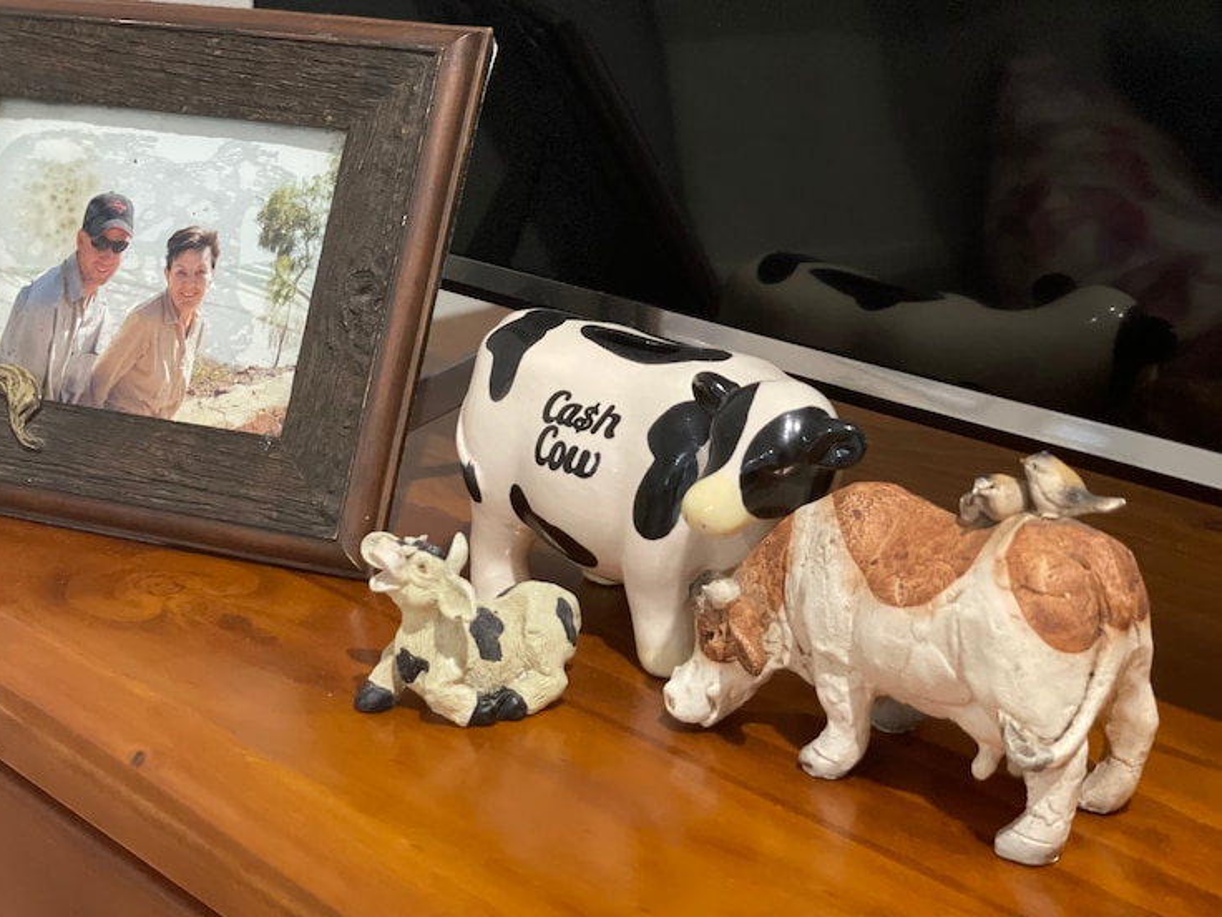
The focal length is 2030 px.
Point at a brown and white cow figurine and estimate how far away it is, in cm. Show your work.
Position in the image: (943, 643)
Endpoints: (698, 587), (1153, 696)
Size in pixels = √((1153 - 698)² + (696 - 587)²) = 468 px
Actual size ≈ 13.2 cm
Depth = focal length × actual size / size in pixels = 2030 × 13.2 / 468 = 57.3 cm
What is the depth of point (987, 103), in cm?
66.5
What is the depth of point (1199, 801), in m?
0.607
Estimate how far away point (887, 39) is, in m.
0.678
